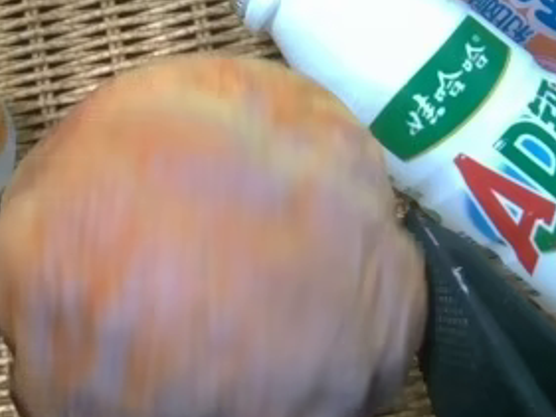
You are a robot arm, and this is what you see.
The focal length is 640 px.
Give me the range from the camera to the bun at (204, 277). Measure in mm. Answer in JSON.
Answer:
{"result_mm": 84}
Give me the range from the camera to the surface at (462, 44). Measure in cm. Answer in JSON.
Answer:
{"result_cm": 19.0}
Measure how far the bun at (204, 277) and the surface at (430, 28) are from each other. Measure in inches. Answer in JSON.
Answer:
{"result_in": 5.1}
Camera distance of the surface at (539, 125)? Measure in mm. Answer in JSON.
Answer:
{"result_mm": 191}
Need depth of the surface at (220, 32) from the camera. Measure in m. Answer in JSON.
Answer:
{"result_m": 0.238}
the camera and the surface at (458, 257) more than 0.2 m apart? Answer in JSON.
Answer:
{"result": false}
